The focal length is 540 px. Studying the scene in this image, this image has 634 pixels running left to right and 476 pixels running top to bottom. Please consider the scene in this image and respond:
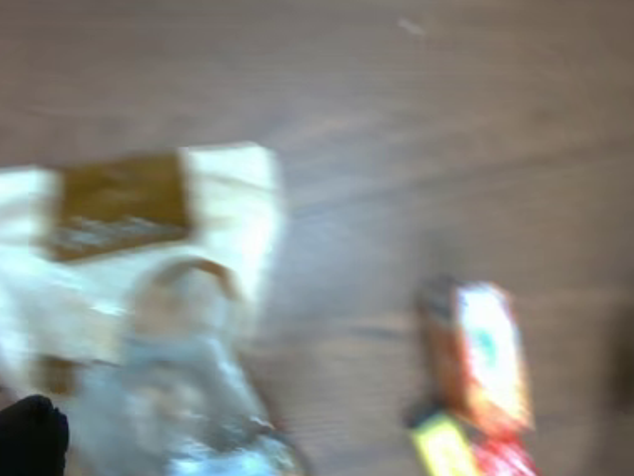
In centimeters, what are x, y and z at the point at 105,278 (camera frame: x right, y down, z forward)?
(-9.7, 1.8, 25.6)

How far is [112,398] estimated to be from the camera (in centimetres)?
25.7

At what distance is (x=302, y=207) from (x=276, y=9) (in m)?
0.119

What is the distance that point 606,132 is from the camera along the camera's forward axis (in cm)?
36.1

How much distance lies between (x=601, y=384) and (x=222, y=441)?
0.243 metres

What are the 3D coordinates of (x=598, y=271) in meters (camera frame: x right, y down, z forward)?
(0.187, 0.022, 0.349)

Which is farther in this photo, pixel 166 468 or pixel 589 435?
pixel 589 435

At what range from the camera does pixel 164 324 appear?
0.263 meters

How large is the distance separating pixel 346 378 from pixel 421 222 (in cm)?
10.2

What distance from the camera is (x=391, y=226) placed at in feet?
1.055

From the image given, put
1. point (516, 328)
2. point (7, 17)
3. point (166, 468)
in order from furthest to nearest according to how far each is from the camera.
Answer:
point (516, 328) > point (7, 17) > point (166, 468)

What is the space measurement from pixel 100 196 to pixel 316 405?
0.518ft

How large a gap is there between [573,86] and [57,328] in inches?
13.50

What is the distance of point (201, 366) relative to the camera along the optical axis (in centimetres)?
26.6

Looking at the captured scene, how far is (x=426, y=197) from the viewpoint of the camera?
328 millimetres

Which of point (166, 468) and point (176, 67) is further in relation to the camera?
point (176, 67)

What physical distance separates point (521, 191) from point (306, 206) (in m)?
0.142

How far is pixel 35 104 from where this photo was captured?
0.287m

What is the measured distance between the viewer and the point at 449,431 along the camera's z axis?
0.304 meters

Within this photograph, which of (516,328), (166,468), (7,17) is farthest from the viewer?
(516,328)

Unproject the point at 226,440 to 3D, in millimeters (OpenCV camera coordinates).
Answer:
(-43, 96, 262)

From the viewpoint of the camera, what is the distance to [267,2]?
0.319 metres

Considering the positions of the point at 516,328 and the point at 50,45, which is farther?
the point at 516,328
